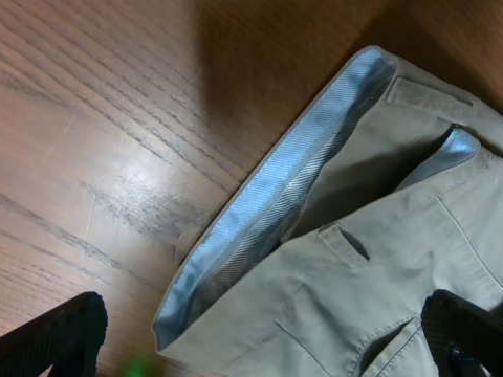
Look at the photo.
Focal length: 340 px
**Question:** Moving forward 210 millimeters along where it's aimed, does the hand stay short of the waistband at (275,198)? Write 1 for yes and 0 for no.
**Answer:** 0

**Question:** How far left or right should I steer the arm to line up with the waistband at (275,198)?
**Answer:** Right by 5 millimeters

